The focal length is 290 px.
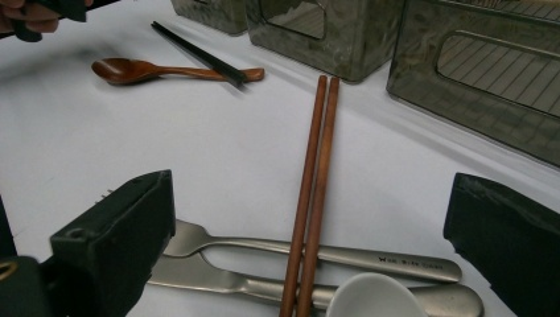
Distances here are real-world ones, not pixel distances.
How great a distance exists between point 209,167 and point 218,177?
1.4cm

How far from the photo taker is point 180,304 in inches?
5.55

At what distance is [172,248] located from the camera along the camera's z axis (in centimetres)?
15.6

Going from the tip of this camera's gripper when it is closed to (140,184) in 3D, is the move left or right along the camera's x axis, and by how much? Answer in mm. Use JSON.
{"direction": "left", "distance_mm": 45}

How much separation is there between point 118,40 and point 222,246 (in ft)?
1.181

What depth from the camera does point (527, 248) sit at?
2.50 inches

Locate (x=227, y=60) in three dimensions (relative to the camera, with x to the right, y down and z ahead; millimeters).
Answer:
(-56, -106, 309)

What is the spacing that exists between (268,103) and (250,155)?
6.0 centimetres

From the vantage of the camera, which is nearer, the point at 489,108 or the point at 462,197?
the point at 462,197

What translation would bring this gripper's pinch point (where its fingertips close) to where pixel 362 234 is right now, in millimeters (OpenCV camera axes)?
(36, 35, 45)

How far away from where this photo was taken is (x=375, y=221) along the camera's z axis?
0.529ft

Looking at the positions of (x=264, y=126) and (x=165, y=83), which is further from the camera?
(x=165, y=83)

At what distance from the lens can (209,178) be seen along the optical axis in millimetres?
197

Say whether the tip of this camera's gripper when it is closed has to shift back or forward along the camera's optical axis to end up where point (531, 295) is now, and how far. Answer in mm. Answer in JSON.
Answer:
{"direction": "back", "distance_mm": 48}

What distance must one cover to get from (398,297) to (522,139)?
134 mm

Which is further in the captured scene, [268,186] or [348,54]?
[348,54]

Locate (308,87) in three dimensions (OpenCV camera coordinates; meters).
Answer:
(0.025, -0.063, 0.255)

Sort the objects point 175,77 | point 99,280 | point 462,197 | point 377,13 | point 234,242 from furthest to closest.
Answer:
point 175,77, point 377,13, point 234,242, point 462,197, point 99,280

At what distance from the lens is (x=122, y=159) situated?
0.727ft

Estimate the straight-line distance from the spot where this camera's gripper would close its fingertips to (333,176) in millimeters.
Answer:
79

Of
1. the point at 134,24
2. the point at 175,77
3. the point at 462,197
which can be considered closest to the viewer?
the point at 462,197

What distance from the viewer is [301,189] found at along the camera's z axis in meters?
0.176

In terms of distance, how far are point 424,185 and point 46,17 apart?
0.386 m

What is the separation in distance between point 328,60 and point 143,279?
229 mm

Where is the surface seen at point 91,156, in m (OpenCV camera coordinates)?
(-0.150, -0.002, 0.228)

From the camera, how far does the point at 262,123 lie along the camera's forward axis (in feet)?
0.753

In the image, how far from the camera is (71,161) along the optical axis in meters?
0.227
